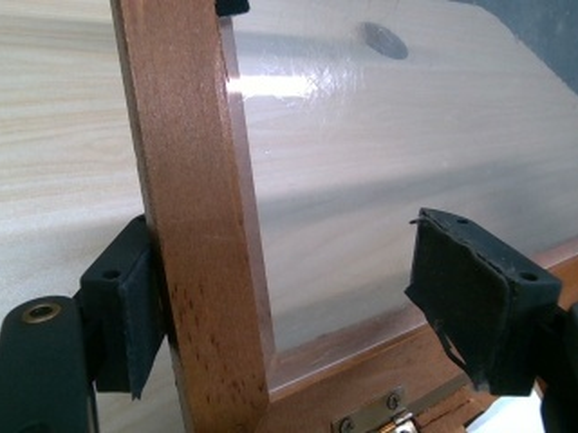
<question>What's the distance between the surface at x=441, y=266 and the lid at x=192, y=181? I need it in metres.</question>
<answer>0.06</answer>
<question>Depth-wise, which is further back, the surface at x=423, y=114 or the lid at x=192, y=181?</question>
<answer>surface at x=423, y=114</answer>
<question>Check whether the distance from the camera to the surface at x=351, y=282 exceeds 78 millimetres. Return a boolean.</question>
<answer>true</answer>
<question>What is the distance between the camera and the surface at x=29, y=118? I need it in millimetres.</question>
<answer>163</answer>
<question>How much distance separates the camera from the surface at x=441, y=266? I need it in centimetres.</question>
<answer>9</answer>
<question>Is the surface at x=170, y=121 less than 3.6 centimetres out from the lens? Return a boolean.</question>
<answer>false</answer>
